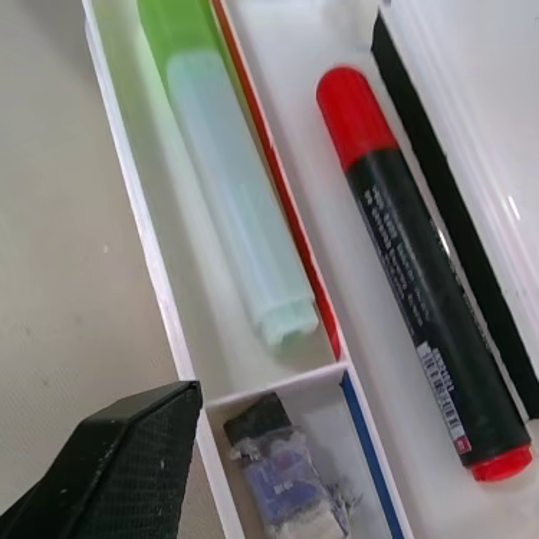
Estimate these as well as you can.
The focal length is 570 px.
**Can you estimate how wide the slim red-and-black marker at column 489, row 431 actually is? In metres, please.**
0.016

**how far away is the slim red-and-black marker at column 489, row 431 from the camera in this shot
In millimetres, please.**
134

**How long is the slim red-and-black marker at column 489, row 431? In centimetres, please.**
11.7

